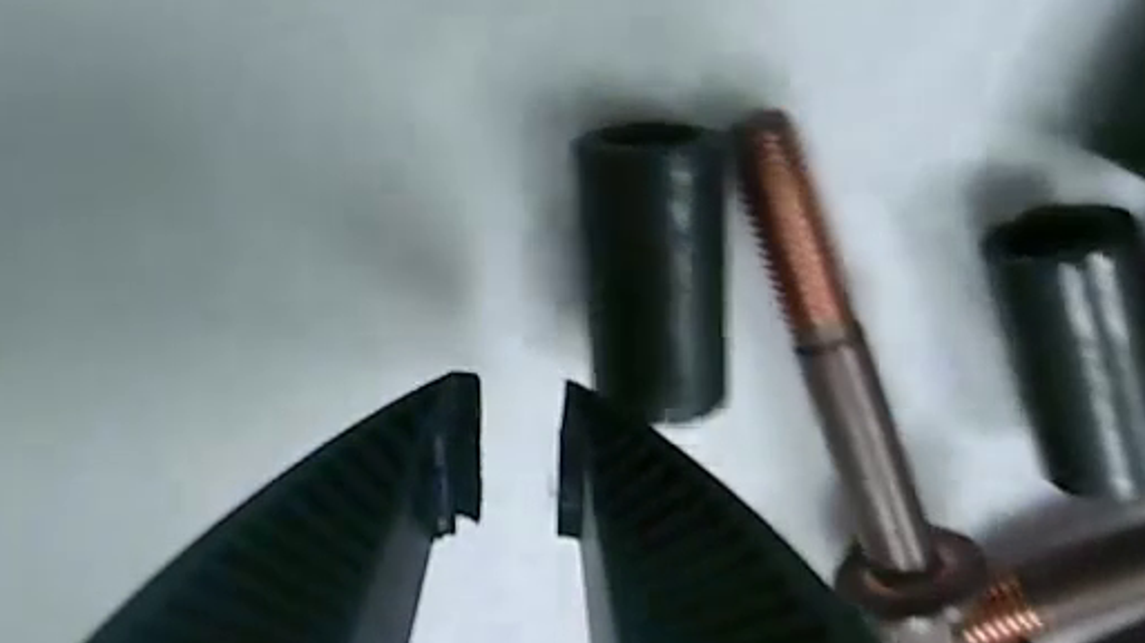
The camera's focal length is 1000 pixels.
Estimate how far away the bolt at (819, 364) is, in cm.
13.6
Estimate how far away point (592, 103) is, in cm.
12.7
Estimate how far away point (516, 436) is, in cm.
14.1
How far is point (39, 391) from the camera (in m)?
0.144
